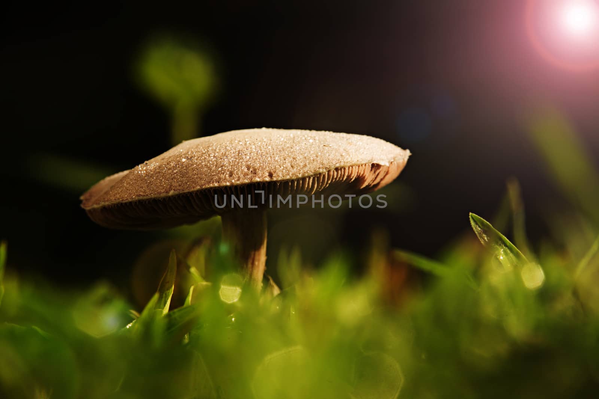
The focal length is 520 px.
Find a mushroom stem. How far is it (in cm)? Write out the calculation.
Pixel: (247, 240)
Edges: (239, 209), (259, 288)
Apparent span = sqrt((259 - 239)**2 + (288 - 209)**2) = 81 px
Actual span ~ 1.2 cm
Depth = focal length * actual span / apparent span = 520 * 1.2 / 81 = 7.7 cm
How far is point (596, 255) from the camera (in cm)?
4.4
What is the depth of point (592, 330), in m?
0.032
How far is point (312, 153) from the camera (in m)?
0.056
